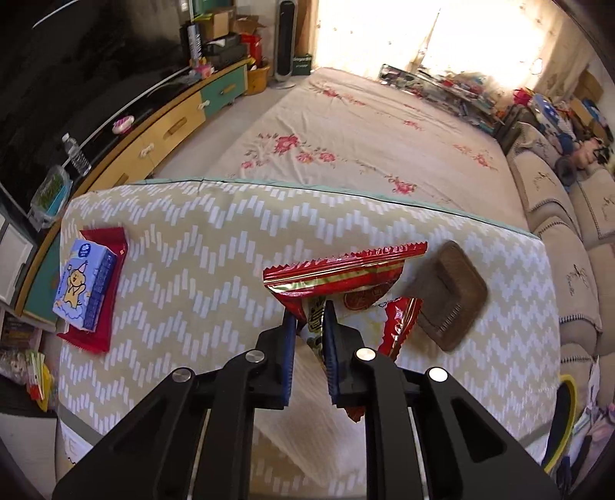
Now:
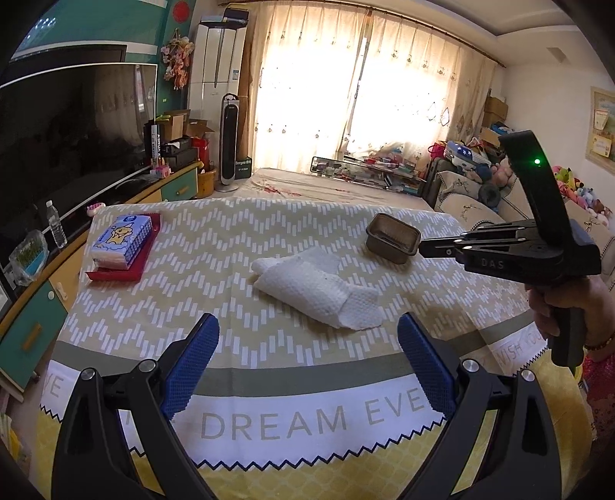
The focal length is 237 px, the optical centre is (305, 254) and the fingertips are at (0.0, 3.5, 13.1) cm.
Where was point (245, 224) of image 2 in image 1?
[238, 264]
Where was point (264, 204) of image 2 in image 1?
[276, 222]
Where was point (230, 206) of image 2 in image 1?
[217, 225]
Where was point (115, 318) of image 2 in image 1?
[96, 396]
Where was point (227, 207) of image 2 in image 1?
[211, 228]
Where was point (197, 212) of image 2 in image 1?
[169, 232]
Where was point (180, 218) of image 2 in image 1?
[148, 238]
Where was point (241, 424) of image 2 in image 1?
out of view
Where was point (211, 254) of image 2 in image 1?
[186, 322]
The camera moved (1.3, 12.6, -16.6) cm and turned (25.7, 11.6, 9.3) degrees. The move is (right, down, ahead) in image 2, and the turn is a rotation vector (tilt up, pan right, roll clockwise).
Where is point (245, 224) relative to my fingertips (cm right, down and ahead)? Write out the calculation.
Same point in image 1: (238, 264)
Lens distortion: small
Without the rotation = (238, 264) rotated by (-25.7, -11.6, -9.3) degrees = (180, 406)
Disparity in y = 406 - 224 = 182 px
Pixels from centre = 406 - 254 = 152 px
Depth = (focal length · move down - pixels from centre · move ahead) / disparity = (237 · 12.6 - 152 · (-16.6)) / 182 = (2986.2 - (-2523.2)) / 182 = 5509.4 / 182 = 30.3 cm
Right of the camera ≈ -8.0 cm
Down from the camera ≈ -3.9 cm
From the fingertips = (right, down, depth) - fingertips = (-8.0, -3.9, 30.3) - (0.0, 3.5, 13.1) = (-8.0, -7.4, 17.2) cm
Would closing now pinch that exact spot? no
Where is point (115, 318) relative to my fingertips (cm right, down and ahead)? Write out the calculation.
Same point in image 1: (96, 396)
Lens distortion: too large to triangulate
Depth ≈ 17.5 cm
Right of the camera ≈ -19.3 cm
Down from the camera ≈ 6.4 cm
From the fingertips = (right, down, depth) - fingertips = (-19.3, 6.4, 17.5) - (0.0, 3.5, 13.1) = (-19.3, 2.9, 4.4) cm
Would closing now pinch that exact spot? no
